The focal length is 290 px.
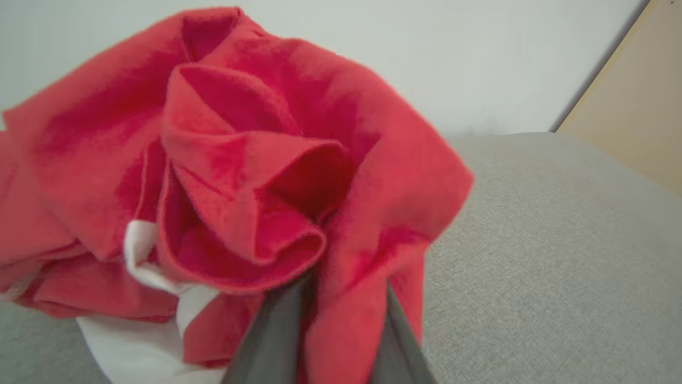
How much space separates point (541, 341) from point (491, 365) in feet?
0.13

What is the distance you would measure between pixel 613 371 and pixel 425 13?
42.9cm

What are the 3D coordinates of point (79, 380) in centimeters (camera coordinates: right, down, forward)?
(-11.0, 7.9, 10.4)

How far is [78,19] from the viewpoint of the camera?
237 millimetres

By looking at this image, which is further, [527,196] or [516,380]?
[527,196]

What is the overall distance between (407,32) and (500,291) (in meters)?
0.37

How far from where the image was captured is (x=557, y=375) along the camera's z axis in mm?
133

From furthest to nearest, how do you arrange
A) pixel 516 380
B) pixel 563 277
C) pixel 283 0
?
pixel 283 0 → pixel 563 277 → pixel 516 380

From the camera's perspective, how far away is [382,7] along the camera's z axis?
0.37 meters

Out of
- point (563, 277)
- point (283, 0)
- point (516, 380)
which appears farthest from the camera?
point (283, 0)

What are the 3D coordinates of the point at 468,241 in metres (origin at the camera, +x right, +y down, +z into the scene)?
(0.094, 0.036, 0.207)

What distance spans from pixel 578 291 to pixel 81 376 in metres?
0.28

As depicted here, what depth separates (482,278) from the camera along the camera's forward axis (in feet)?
0.59

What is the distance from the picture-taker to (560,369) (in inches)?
5.35

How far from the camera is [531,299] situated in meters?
0.17

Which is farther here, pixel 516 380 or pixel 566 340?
pixel 566 340

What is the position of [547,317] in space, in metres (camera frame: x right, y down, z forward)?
(0.123, 0.075, 0.162)

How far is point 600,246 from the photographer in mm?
233

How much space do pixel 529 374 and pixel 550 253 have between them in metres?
0.11

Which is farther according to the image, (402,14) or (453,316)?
(402,14)

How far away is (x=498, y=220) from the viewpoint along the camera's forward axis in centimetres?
23.9

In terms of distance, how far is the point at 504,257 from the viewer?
20.0cm

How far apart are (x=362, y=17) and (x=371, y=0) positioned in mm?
20
